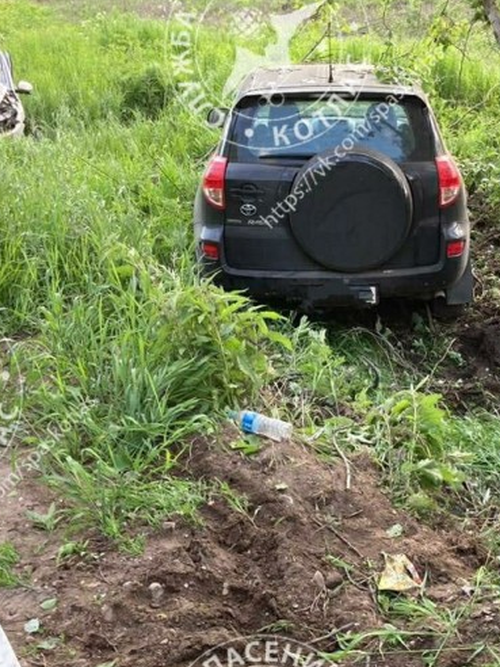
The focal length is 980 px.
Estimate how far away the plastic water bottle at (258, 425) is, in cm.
377.3
